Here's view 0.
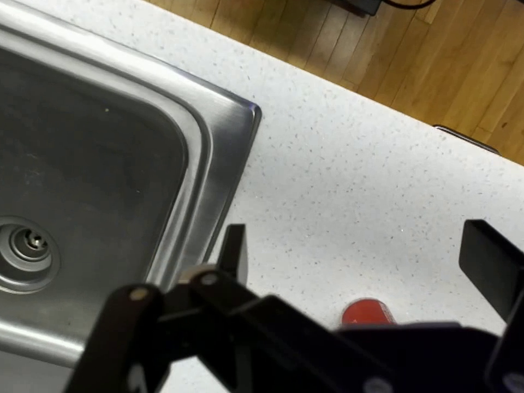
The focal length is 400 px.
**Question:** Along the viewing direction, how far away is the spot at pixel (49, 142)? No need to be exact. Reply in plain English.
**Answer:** Looking through the camera, the spot at pixel (49, 142) is about 49 centimeters away.

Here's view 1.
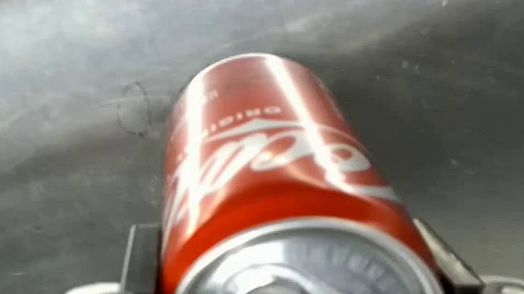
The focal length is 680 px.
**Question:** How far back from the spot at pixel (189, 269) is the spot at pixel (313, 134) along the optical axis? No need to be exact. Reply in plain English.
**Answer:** The offset in depth of the spot at pixel (313, 134) relative to the spot at pixel (189, 269) is 3 centimeters.

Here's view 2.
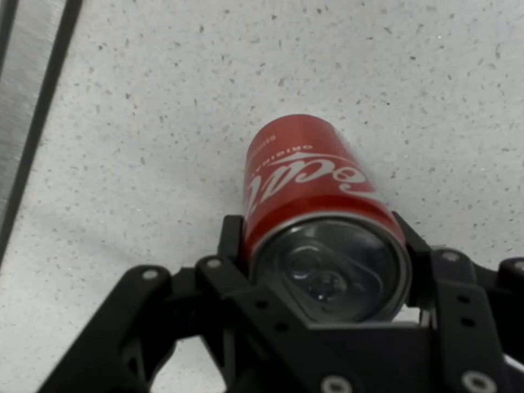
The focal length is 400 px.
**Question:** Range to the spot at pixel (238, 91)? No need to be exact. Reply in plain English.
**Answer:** The depth of the spot at pixel (238, 91) is 21 centimeters.

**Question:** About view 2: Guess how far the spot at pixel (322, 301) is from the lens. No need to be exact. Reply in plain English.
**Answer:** The spot at pixel (322, 301) appears at a camera distance of 14 centimeters.

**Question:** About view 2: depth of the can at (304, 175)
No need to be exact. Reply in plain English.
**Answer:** The can at (304, 175) is at a depth of 15 centimeters.

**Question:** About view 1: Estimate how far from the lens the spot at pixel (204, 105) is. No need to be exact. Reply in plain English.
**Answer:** The spot at pixel (204, 105) sits 19 centimeters from the camera.

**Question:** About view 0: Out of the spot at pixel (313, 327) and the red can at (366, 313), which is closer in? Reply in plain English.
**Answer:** Between the spot at pixel (313, 327) and the red can at (366, 313), the one more in the foreground is the spot at pixel (313, 327).

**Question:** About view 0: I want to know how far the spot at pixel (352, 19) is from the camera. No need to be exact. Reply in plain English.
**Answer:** The distance between the lens and the spot at pixel (352, 19) is 114 centimeters.

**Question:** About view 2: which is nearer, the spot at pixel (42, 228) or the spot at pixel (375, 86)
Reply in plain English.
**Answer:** The nearer to the camera, of the spot at pixel (42, 228) and the spot at pixel (375, 86), is the spot at pixel (375, 86).

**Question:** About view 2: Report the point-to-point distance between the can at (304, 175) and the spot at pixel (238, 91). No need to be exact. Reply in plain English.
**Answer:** Measured point to point, the can at (304, 175) and the spot at pixel (238, 91) are 8 centimeters apart.

